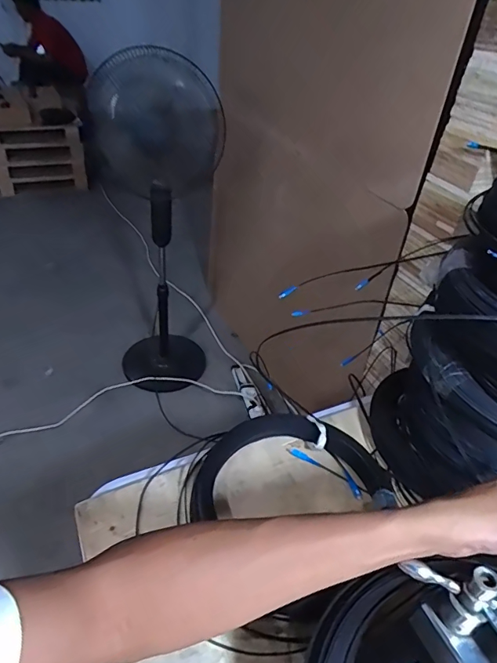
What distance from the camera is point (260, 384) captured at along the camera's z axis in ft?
6.711

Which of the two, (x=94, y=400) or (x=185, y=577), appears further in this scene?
(x=94, y=400)

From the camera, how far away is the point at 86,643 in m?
0.280

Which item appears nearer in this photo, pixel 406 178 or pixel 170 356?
pixel 406 178

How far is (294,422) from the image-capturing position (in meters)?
0.770

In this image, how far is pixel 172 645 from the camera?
31.1 cm

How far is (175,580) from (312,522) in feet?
0.353

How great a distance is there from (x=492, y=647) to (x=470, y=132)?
879 mm

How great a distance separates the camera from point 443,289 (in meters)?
0.638

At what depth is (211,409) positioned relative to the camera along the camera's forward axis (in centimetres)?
181.6

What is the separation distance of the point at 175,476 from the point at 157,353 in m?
1.380

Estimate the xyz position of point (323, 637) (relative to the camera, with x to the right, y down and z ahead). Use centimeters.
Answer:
(6.6, 27.1, 39.3)

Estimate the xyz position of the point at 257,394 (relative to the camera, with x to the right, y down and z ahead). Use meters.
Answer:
(0.038, 0.264, 1.859)

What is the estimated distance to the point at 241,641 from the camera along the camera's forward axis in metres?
0.538

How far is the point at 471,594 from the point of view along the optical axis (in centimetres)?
33.6

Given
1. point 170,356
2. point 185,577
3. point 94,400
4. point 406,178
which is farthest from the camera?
point 170,356

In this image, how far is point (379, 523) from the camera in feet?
1.081

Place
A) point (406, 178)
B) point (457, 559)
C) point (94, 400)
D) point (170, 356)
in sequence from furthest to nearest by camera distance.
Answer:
point (170, 356), point (94, 400), point (406, 178), point (457, 559)

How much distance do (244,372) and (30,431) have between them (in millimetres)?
920

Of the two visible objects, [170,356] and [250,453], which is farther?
[170,356]

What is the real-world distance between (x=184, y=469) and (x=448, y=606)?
442 millimetres

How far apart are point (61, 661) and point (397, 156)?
1639mm

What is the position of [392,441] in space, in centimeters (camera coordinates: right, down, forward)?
(24.7, 18.9, 76.3)
